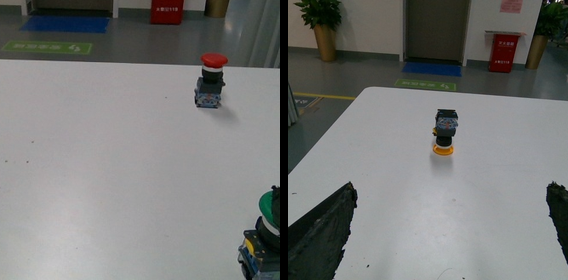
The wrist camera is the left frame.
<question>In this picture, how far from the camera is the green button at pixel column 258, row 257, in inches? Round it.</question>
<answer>Somewhere near 10 in.</answer>
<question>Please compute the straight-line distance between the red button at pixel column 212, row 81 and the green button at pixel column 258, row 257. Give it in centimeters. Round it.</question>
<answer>About 30 cm apart.</answer>
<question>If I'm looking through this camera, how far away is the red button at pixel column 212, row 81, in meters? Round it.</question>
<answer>The camera is 0.49 m from the red button at pixel column 212, row 81.</answer>
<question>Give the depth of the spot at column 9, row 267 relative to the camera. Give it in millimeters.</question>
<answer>Roughly 268 mm.</answer>
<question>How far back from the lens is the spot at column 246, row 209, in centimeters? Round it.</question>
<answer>It's 35 cm away.</answer>
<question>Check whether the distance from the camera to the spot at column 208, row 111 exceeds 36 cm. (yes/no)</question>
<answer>Yes</answer>
